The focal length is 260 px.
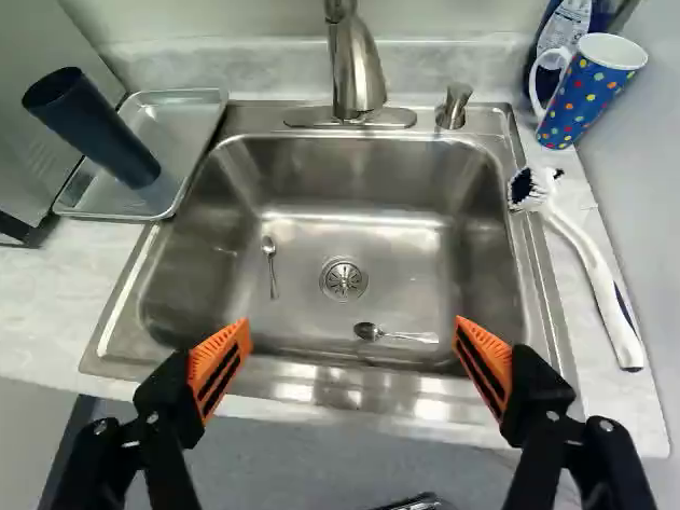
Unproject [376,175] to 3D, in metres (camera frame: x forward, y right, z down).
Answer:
(0.561, 0.080, -0.171)

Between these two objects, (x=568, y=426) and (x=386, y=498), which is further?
(x=386, y=498)

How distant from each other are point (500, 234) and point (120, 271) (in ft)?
2.029

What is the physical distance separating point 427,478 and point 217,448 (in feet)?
2.742

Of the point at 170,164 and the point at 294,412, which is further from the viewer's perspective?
the point at 170,164

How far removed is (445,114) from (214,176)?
0.463 metres

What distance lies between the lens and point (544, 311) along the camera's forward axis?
33.3 centimetres

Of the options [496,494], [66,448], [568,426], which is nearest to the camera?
[568,426]

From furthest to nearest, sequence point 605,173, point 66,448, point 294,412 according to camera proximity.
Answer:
1. point 66,448
2. point 605,173
3. point 294,412

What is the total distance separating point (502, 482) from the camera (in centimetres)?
88.5

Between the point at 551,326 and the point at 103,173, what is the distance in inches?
31.84

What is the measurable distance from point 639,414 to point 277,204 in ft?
2.352

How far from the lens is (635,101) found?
323 mm

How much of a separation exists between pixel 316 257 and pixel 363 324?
198 mm

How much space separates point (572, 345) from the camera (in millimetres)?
309

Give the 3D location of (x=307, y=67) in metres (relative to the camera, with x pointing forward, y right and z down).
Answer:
(0.515, -0.063, -0.365)

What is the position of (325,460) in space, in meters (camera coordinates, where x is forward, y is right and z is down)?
(0.964, -0.055, 0.805)

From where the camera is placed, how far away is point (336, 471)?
0.945m

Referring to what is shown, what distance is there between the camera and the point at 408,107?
51.5cm

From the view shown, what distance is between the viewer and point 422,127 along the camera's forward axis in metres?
0.486

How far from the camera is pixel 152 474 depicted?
0.083m

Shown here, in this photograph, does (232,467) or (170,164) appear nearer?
(170,164)

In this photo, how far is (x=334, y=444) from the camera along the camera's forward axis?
986mm
